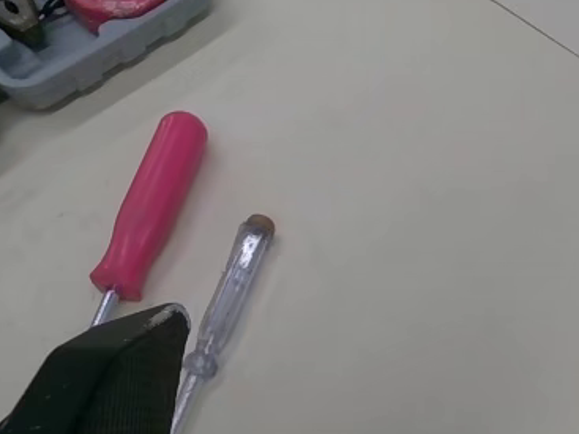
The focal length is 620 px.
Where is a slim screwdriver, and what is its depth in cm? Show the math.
Position in the image: (155, 198)
Endpoints: (119, 210), (169, 232)
Size in pixels = √((169 - 119)² + (232 - 210)²) = 55 px
Physical size ≈ 2.1 cm
Depth = focal length · physical size / size in pixels = 620 · 2.1 / 55 = 23.7 cm
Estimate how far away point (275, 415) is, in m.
0.23
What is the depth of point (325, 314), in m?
0.25
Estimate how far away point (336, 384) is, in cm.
23.6
